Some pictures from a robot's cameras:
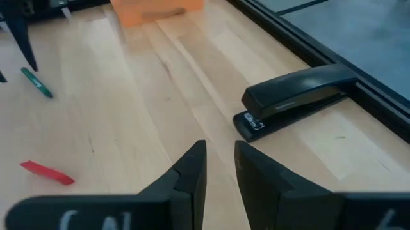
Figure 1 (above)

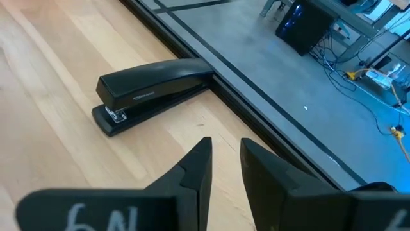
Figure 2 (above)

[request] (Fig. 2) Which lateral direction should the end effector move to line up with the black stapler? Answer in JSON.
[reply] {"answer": "left"}
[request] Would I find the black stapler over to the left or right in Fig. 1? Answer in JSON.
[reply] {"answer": "right"}
